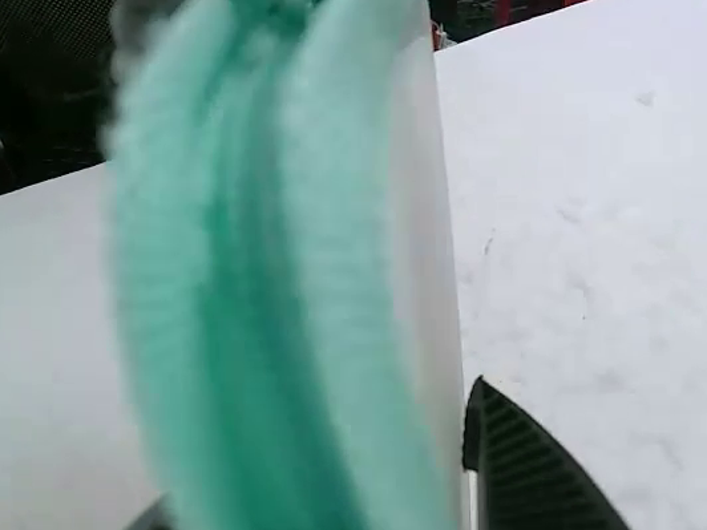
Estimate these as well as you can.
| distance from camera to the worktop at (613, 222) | 0.356 m |
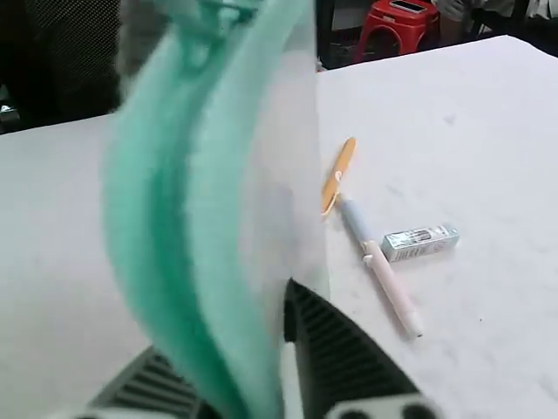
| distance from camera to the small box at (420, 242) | 0.305 m |
